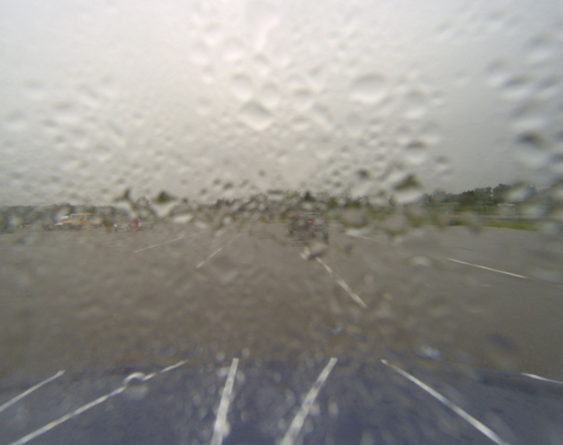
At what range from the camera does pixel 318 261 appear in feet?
32.1

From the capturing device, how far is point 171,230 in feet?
88.9

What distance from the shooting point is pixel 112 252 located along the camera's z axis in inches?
467

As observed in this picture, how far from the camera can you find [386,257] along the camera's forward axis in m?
10.3

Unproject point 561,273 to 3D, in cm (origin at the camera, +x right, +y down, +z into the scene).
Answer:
(613, 112, 766)

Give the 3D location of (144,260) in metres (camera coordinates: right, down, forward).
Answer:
(-5.01, 1.37, 9.89)

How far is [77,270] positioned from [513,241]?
54.3 feet

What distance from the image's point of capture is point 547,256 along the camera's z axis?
1003 cm

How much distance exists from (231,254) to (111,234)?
57.9ft

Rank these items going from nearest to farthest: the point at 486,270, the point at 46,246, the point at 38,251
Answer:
the point at 486,270
the point at 38,251
the point at 46,246

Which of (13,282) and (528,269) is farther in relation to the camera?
(528,269)

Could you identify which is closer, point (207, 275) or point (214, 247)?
point (207, 275)

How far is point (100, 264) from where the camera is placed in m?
9.21

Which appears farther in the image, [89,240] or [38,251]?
[89,240]

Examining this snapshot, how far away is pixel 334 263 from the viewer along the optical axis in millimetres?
9256

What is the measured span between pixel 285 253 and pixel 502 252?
7.12 metres

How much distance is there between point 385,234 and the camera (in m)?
18.6

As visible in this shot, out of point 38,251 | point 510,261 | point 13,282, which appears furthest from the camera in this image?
point 38,251

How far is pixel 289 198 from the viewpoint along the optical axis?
69.9 meters

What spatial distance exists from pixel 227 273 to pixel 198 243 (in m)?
8.62

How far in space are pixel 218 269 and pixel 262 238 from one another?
388 inches

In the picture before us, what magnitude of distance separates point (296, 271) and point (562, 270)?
6094 mm

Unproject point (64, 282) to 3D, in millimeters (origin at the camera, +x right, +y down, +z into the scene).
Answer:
(-5546, 1536, 6656)
